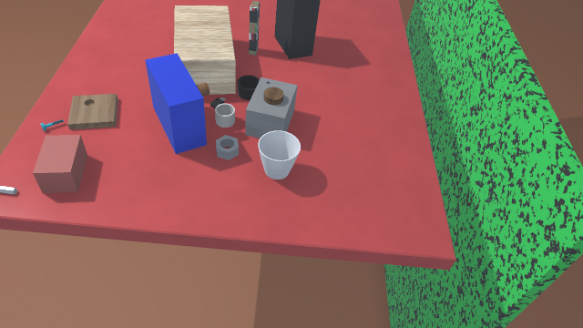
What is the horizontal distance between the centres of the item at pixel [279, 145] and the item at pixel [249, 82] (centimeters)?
~18.1 cm.
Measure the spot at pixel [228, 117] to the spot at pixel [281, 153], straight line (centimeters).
~10.7 cm.
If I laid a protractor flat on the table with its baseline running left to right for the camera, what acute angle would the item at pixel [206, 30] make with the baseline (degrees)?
~81°.
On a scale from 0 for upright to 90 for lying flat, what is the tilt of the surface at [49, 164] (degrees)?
~90°.
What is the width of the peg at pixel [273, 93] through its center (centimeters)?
~3.0 cm.
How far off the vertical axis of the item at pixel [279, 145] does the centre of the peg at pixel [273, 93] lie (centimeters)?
~10.0 cm.
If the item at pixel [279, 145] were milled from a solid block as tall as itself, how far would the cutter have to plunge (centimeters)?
~4.8 cm.
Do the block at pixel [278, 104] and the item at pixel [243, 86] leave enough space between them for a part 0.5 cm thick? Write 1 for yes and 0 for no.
1
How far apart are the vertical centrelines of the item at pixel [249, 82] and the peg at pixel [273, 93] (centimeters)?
~8.5 cm.
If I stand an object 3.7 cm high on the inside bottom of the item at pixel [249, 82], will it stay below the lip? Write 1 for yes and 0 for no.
0
